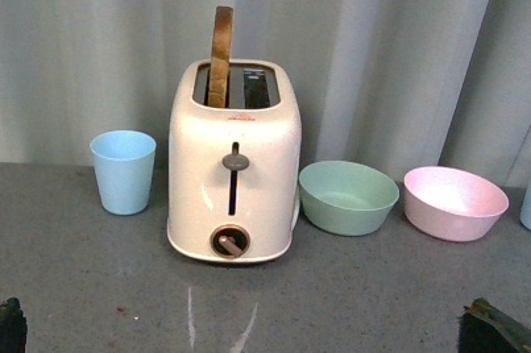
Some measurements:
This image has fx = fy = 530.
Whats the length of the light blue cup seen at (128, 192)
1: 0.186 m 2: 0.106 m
2

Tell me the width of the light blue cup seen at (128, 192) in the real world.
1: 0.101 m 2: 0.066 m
2

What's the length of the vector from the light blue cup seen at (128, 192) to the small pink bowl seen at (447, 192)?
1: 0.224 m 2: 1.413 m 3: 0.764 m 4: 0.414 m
4

